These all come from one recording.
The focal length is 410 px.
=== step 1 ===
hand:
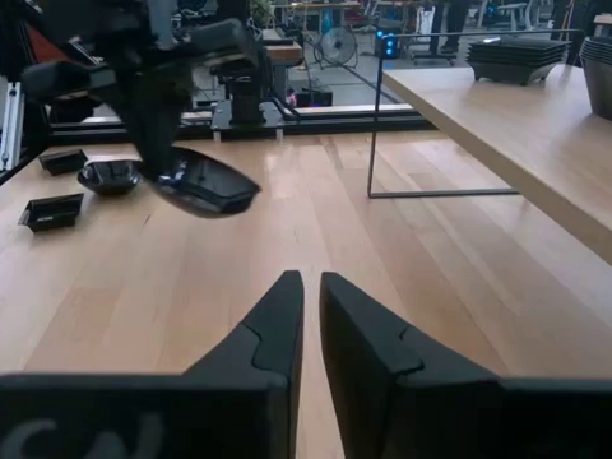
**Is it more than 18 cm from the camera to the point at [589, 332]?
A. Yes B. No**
A

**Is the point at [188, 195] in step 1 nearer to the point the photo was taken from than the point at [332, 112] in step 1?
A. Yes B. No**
A

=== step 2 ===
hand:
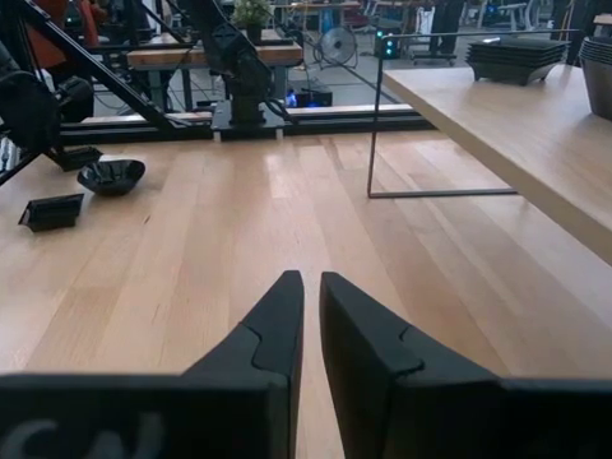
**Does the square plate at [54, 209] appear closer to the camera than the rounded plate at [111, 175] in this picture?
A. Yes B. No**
A

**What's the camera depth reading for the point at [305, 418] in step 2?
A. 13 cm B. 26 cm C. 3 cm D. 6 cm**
B

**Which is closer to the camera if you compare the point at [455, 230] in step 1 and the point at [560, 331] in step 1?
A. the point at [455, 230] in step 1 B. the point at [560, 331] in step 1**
B

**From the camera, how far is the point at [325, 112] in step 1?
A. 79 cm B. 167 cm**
A

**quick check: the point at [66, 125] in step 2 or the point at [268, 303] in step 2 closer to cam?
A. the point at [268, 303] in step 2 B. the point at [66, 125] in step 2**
A

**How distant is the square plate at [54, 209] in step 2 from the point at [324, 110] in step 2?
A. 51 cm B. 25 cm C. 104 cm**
A

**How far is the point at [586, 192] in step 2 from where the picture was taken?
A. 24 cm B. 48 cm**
A

